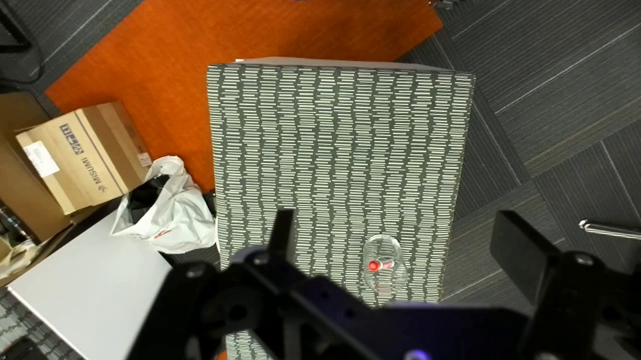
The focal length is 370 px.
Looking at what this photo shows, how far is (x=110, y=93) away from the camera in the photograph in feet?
4.129

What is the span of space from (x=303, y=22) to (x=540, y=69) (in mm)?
762

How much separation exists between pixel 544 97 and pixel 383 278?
2.829ft

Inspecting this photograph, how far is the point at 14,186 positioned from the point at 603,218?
1912 millimetres

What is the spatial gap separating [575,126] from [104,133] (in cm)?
151.0

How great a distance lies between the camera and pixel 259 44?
3.878 ft

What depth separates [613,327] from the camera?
11.5cm

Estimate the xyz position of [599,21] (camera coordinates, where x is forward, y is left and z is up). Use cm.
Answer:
(110.9, -83.1, 48.2)

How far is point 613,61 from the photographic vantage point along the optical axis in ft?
3.742

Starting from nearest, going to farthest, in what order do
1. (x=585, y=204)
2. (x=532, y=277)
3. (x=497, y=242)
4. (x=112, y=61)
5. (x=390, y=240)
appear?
(x=532, y=277), (x=497, y=242), (x=390, y=240), (x=112, y=61), (x=585, y=204)

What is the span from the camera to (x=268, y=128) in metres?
0.681

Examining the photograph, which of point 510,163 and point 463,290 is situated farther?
point 463,290

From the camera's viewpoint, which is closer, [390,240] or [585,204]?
[390,240]

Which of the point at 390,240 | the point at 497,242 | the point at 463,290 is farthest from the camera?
the point at 463,290

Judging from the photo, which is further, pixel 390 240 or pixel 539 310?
pixel 390 240

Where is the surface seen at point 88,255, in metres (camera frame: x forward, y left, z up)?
(1.130, 0.722, -0.229)

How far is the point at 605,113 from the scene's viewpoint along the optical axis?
1194 mm

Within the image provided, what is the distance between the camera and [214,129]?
2.257 ft

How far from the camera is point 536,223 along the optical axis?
4.390ft

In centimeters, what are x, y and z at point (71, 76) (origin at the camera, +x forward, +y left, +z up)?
(124.5, 85.1, 35.5)

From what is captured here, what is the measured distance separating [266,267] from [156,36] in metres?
1.295

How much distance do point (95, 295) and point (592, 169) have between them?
163.9 cm

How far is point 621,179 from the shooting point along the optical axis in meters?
1.260
